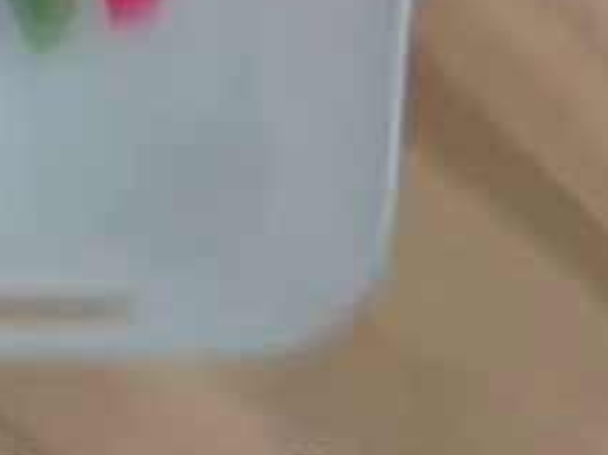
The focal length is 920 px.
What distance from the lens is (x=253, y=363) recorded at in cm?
24.3

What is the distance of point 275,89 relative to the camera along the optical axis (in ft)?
0.742

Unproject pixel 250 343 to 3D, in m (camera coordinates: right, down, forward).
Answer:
(-0.009, 0.020, 0.157)

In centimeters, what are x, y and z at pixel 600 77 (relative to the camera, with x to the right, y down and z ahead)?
(6.8, -3.4, 24.8)

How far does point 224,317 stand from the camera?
15.6 centimetres

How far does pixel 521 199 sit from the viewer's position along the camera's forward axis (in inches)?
9.80

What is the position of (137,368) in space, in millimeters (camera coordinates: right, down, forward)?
(-43, 37, 237)

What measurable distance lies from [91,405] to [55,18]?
9.9 cm

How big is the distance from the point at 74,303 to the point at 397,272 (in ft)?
0.328

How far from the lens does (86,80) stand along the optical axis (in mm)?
216

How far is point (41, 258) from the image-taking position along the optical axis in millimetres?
220

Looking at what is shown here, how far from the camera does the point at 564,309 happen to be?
256 millimetres

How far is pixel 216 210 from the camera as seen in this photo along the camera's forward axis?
227 millimetres

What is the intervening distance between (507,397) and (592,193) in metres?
0.055

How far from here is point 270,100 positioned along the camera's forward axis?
226 millimetres
